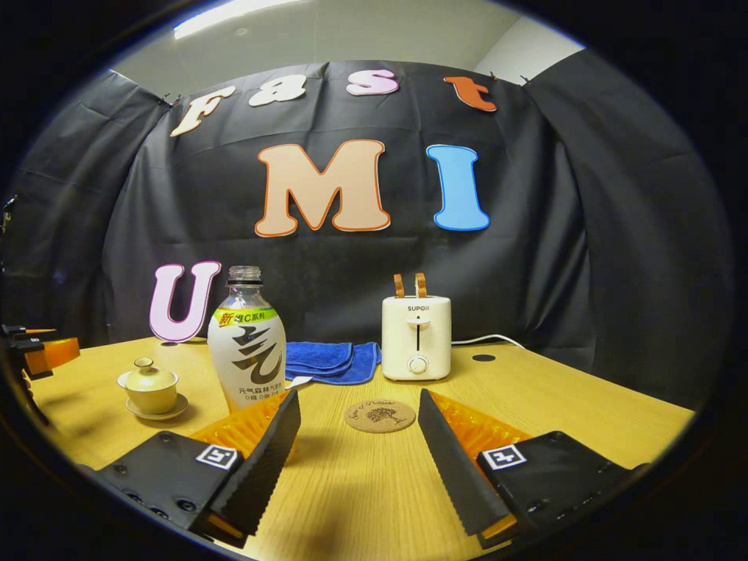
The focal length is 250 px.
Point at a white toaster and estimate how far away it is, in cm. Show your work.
Position in the image: (414, 316)
Edges: (382, 338), (450, 338)
Span in pixels = 450 - 382 = 68 px
Actual span ≈ 13.5 cm
Distance from the camera = focal length · actual span / span in pixels = 250 · 13.5 / 68 = 49.6 cm
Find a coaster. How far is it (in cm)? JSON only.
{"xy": [375, 415], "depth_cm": 31.2}
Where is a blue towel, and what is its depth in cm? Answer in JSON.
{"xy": [365, 355], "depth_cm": 57.9}
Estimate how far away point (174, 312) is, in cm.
73.0
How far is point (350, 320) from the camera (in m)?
0.764
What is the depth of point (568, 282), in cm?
70.0
